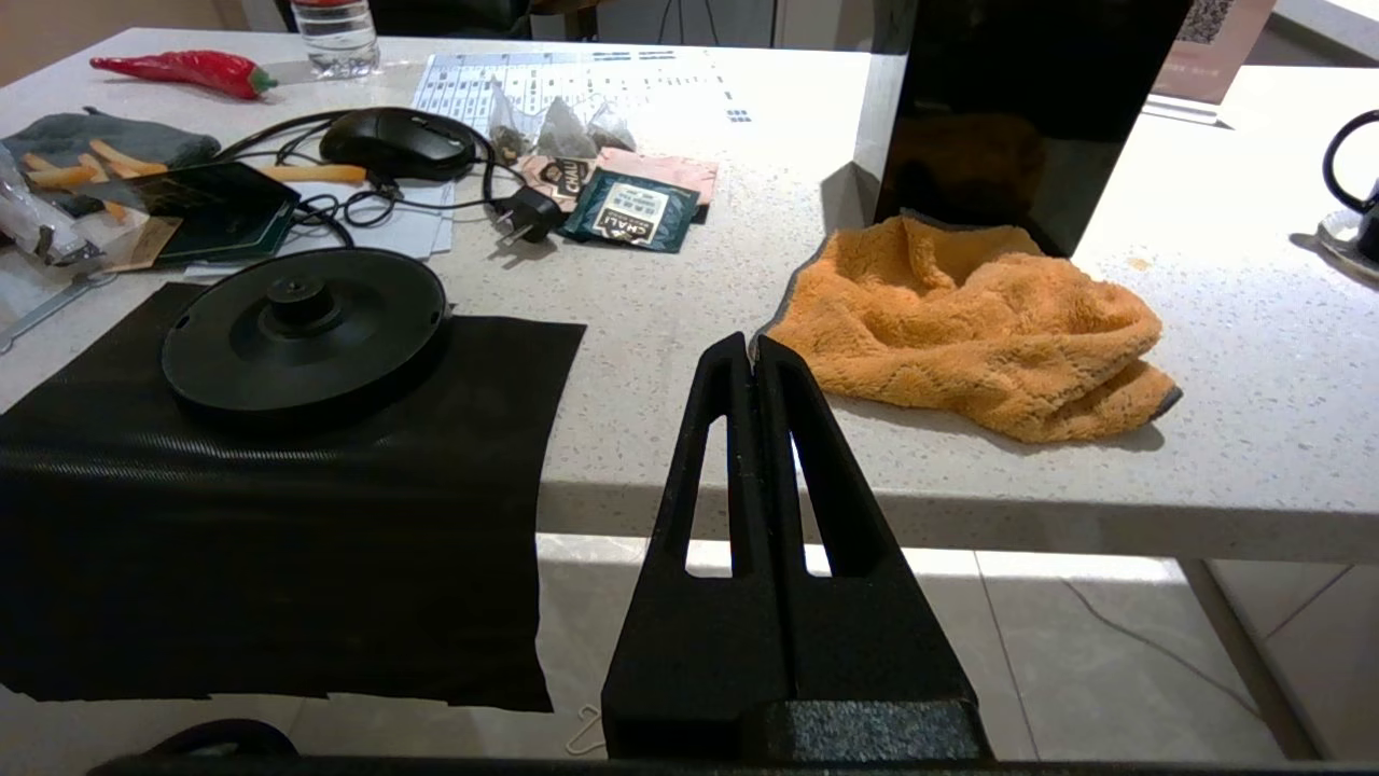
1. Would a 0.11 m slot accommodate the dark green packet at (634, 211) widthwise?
Yes.
